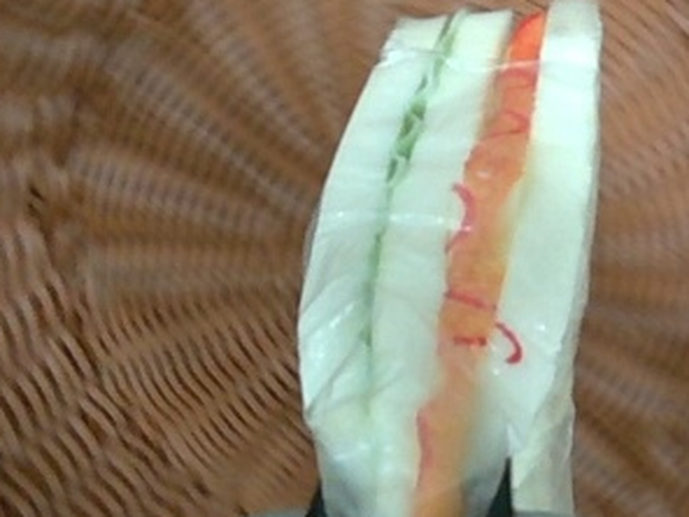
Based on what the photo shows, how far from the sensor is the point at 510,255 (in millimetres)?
147

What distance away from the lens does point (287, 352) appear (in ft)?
1.003

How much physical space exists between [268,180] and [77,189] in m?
0.062

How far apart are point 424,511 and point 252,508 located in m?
0.193

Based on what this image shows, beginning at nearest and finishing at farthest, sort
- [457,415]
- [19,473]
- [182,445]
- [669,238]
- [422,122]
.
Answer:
[457,415] < [422,122] < [669,238] < [19,473] < [182,445]

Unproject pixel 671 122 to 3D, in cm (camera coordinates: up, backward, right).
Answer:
(4.1, -26.2, 9.9)

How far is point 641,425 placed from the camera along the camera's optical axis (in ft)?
0.934

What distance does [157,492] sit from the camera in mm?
315

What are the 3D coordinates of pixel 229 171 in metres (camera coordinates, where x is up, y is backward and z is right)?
(0.028, -0.295, -0.036)

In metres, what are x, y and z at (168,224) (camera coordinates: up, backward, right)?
(0.012, -0.303, -0.055)

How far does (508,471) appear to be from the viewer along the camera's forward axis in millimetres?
137

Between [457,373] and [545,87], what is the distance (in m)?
0.059

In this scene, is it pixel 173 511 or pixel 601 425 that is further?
pixel 173 511

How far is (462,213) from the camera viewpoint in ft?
0.497

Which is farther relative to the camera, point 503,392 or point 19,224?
point 19,224

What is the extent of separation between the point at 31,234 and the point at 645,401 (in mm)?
201

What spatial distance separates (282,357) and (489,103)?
160 mm

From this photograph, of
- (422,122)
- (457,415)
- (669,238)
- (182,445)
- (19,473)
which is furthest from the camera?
(182,445)

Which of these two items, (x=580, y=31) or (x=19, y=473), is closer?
(x=580, y=31)

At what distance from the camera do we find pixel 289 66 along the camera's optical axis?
0.933ft

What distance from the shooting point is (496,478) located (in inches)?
5.40

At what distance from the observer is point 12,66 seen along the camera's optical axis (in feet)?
0.905
